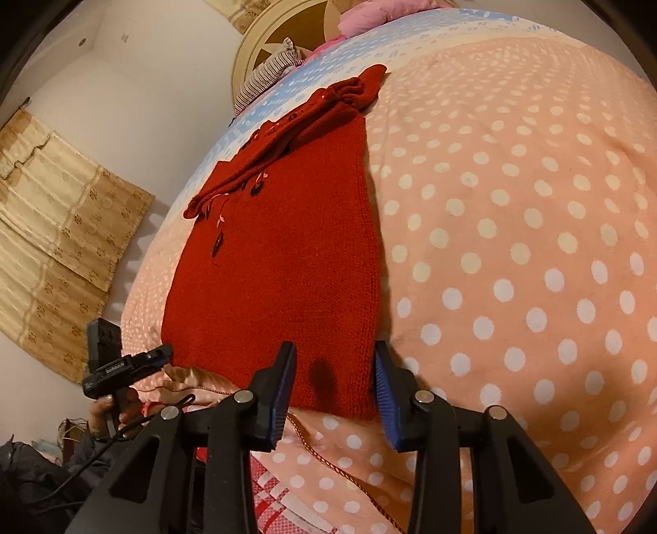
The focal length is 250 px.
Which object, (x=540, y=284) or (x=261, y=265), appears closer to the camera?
(x=540, y=284)

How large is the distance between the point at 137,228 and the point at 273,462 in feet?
6.668

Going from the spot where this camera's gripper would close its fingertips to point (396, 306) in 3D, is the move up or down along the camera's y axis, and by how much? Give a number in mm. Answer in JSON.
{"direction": "up", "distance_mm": 25}

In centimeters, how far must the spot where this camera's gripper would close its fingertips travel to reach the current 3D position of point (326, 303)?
2.6

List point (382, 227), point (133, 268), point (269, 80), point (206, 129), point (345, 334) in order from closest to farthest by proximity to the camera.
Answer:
point (345, 334)
point (382, 227)
point (269, 80)
point (133, 268)
point (206, 129)

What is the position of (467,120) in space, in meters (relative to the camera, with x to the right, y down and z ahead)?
(0.091, -0.109, 0.125)

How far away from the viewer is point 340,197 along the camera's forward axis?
6.17 inches

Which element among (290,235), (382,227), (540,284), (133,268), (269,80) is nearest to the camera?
(540,284)

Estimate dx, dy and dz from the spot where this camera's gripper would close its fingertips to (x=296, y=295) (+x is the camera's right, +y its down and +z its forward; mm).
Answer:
(-21, -29, 18)

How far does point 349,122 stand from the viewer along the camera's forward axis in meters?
0.221

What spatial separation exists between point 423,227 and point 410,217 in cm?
1.2

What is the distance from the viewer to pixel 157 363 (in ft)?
0.988

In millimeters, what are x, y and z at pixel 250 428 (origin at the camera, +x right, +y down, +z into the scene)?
(-24, 44, 64)

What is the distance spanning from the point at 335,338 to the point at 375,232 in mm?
64

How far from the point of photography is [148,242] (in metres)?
1.559

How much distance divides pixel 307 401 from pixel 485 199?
13.4 cm

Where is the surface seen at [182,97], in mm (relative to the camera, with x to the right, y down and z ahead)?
(-1406, -1759, 1583)

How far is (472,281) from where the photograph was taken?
0.320 ft

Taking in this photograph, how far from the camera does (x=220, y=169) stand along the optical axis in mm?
444

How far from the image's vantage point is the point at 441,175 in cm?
12.2

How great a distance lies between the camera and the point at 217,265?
0.818 ft

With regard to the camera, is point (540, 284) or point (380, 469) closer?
point (540, 284)

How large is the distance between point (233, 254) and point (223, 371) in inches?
4.34

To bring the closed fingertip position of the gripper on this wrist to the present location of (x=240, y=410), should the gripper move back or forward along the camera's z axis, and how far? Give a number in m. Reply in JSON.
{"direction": "back", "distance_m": 0.062}

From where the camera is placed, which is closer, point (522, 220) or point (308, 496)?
point (522, 220)

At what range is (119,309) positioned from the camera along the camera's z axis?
1.325 m

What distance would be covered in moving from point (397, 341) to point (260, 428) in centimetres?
7.1
